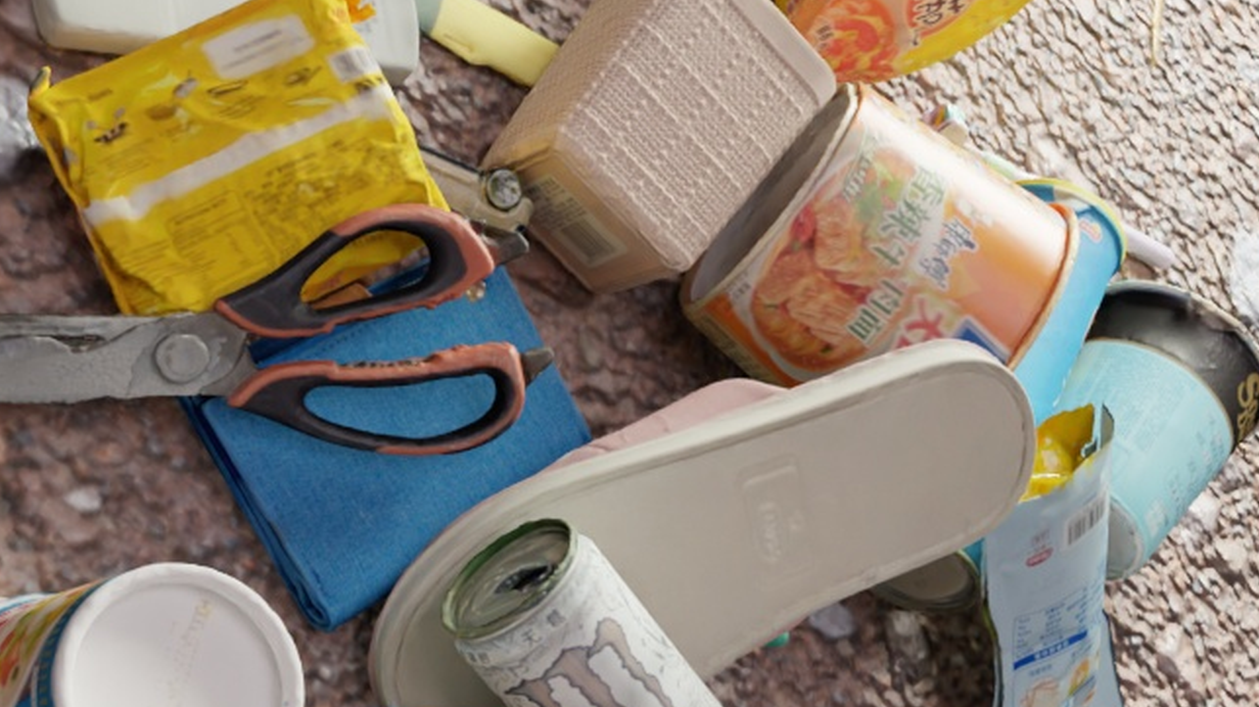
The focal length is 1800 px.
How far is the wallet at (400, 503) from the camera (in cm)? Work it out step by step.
Edge pixels: (242, 514), (542, 343)
Physical size across the view ≈ 12.8 cm
Size in pixels = √((542 - 242)² + (514 - 343)²) = 345 px
Distance from the camera = focal length × physical size / size in pixels = 1800 × 12.8 / 345 = 66.8 cm
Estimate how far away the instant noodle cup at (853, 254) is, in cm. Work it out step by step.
Edge pixels: (749, 195), (1015, 360)
Physical size across the view ≈ 13.3 cm
Size in pixels = √((1015 - 749)² + (360 - 195)²) = 313 px
Distance from the camera = focal length × physical size / size in pixels = 1800 × 13.3 / 313 = 76.5 cm
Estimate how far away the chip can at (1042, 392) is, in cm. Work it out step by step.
Edge pixels: (1084, 186), (935, 609)
Physical size across the view ≈ 20.8 cm
Size in pixels = √((1084 - 935)² + (609 - 186)²) = 448 px
Distance from the camera = focal length × physical size / size in pixels = 1800 × 20.8 / 448 = 83.6 cm
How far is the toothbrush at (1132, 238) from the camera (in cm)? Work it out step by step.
Edge pixels: (935, 104), (1174, 268)
Physical size across the view ≈ 15.5 cm
Size in pixels = √((1174 - 935)² + (268 - 104)²) = 290 px
Distance from the camera = focal length × physical size / size in pixels = 1800 × 15.5 / 290 = 96.2 cm
